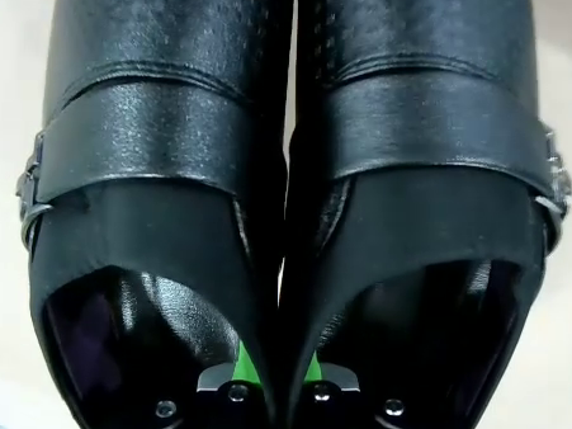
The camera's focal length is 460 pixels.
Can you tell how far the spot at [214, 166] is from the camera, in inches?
3.7 inches
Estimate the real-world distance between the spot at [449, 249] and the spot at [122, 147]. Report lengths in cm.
6.9 centimetres
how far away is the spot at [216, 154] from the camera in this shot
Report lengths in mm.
94 millimetres
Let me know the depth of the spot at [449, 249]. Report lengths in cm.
8.4 centimetres
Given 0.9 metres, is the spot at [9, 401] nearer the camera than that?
Yes
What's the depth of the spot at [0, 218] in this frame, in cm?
26.7 centimetres
